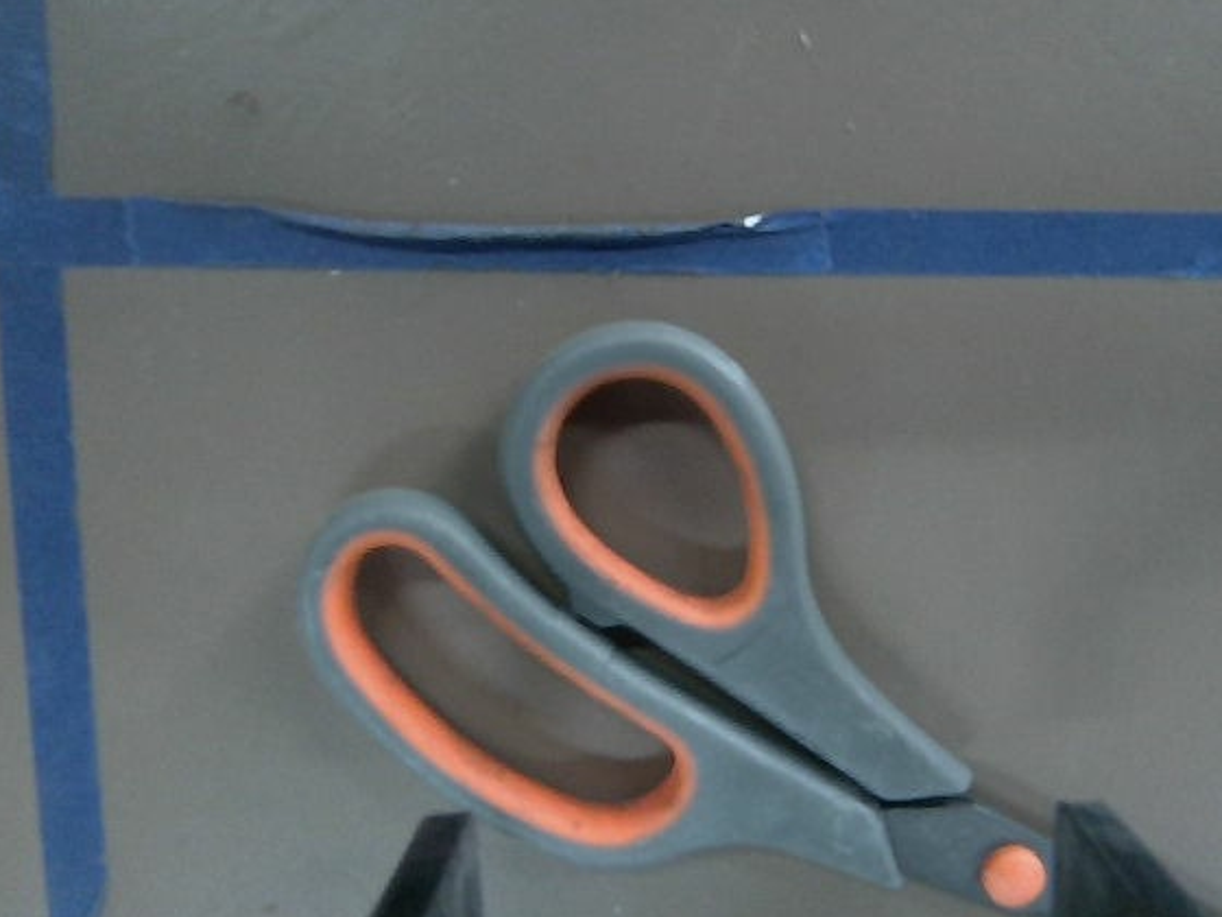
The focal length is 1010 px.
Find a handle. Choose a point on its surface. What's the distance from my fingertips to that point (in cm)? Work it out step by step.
Where the fingertips would meet: pixel (761, 839), depth: about 16.0 cm
Handle: pixel (732, 789), depth: about 15.7 cm
Ahead = object depth - fingertip depth = 15.7 - 16.0 = -0.3 cm
Right of the fingertips: about -0.5 cm
Down from the fingertips: about -0.9 cm
Total distance = sqrt(ahead^2 + right^2 + down^2) = sqrt((-0.3)^2 + (-0.5)^2 + (-0.9)^2) = 1.1 cm
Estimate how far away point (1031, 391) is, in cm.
15.8
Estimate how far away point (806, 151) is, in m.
0.151
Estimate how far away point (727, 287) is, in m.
0.154
